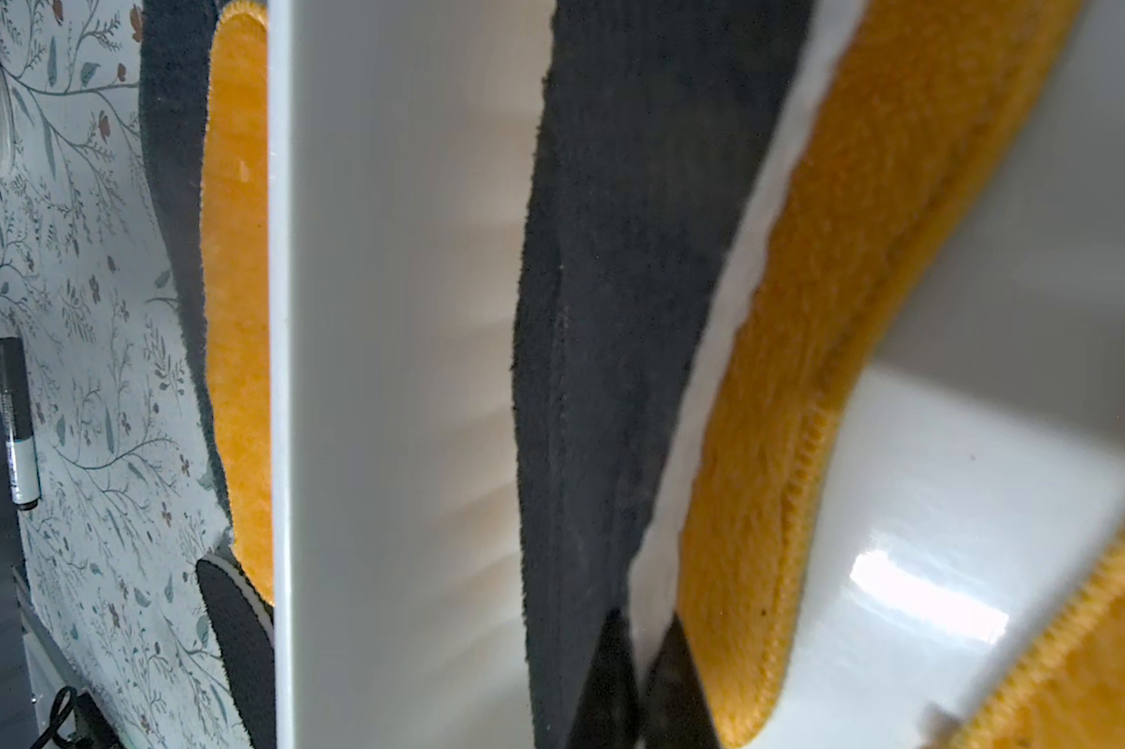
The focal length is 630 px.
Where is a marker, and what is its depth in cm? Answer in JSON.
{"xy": [9, 350], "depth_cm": 48.9}
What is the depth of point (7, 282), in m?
0.492
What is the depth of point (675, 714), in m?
0.072
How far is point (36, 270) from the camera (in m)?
0.444
